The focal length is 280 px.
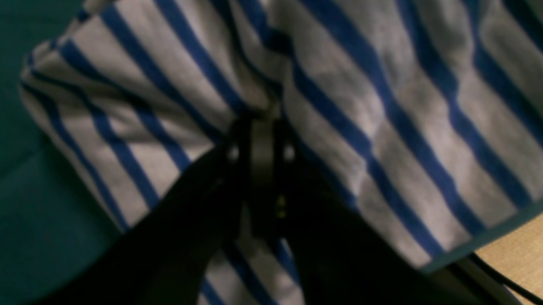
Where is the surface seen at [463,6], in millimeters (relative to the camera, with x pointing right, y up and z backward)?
(74, 56, -112)

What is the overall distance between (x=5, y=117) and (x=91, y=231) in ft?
0.251

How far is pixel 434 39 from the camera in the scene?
11.5cm

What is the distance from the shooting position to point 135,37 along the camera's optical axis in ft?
0.335

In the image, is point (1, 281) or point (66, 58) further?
point (1, 281)

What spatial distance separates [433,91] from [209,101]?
0.092 meters

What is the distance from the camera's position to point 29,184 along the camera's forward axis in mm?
146

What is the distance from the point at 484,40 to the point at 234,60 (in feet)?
0.333

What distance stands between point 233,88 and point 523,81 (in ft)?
0.389

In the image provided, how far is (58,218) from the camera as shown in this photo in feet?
0.486

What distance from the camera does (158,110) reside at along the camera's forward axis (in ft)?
0.381

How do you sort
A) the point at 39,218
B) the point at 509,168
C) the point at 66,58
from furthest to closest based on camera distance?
the point at 39,218 → the point at 509,168 → the point at 66,58

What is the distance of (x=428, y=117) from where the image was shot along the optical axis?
11.9cm

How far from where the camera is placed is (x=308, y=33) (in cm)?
10.2

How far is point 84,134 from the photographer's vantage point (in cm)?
11.4

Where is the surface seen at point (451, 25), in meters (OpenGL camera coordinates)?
(0.070, 0.049, -0.112)

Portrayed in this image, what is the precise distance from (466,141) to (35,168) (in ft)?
0.709

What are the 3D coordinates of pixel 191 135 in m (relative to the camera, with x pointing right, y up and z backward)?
(-0.035, 0.007, -0.120)

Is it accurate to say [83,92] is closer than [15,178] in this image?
Yes

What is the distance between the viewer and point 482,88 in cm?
12.1

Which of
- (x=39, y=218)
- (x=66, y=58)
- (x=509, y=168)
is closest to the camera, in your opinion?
(x=66, y=58)

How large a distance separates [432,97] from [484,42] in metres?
0.030
